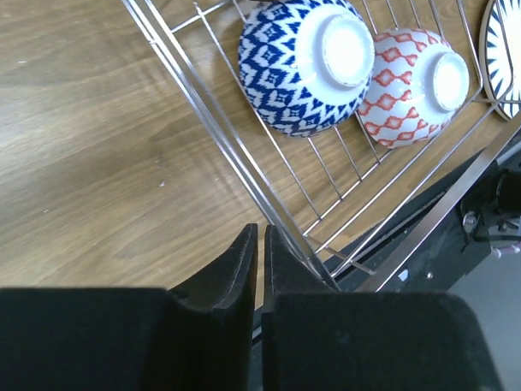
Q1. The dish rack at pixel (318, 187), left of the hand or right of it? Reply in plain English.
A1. Right!

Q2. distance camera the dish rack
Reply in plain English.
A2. Maybe 13.2 in.

